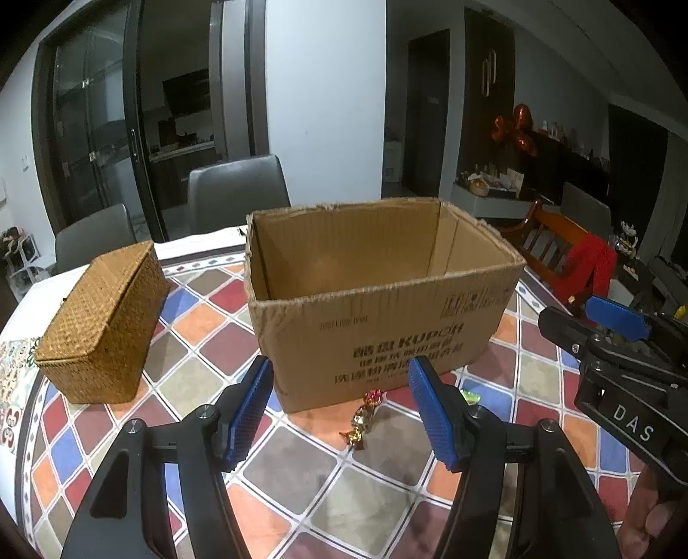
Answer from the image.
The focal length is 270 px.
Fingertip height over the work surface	14.2 cm
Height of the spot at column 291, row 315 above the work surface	14.1 cm
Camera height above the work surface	25.2 cm
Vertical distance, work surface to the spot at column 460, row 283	14.2 cm
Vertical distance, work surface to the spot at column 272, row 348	11.3 cm
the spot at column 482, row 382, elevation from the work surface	0.0 cm
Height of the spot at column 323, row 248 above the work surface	10.0 cm
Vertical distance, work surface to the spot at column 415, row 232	10.7 cm
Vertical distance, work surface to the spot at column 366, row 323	12.0 cm
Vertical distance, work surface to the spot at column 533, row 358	0.0 cm
